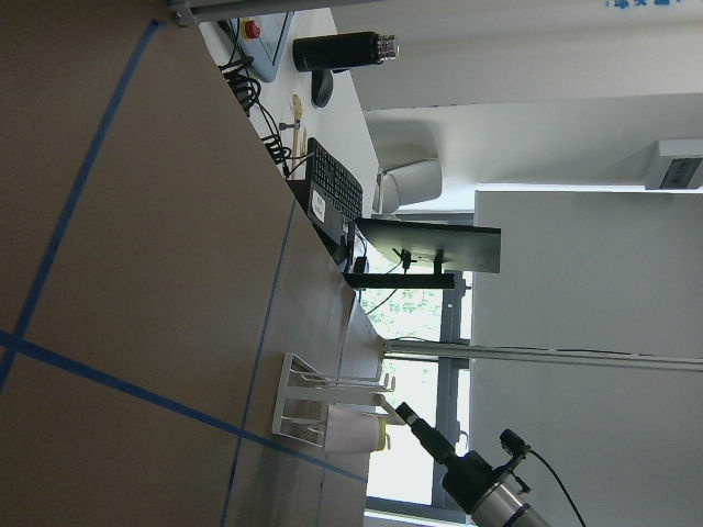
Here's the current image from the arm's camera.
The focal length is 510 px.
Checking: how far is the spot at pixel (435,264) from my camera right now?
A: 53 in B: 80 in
A
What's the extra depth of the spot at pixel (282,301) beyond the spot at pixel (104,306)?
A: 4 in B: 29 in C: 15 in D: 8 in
C
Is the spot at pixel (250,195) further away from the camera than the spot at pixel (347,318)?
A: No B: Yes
A
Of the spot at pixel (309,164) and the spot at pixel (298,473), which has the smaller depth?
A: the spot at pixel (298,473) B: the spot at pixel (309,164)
A
